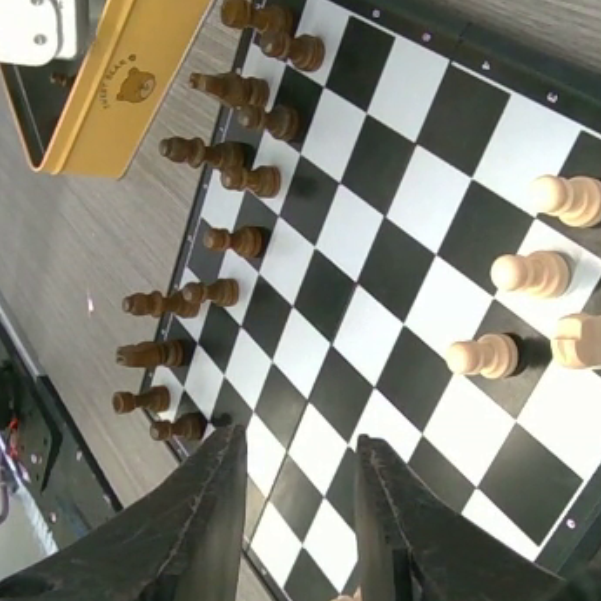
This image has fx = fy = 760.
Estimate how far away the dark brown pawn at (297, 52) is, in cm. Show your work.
True span ≈ 2.9 cm
Opposite edges: (261, 50), (324, 54)
Span in the image = √((324 − 261)² + (54 − 50)²) = 63 px
Depth = focal length × true span ÷ span in the image = 760 × 2.9 ÷ 63 = 35.0 cm
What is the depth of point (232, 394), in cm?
40.5
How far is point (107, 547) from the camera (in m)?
0.09
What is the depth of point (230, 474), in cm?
12.8
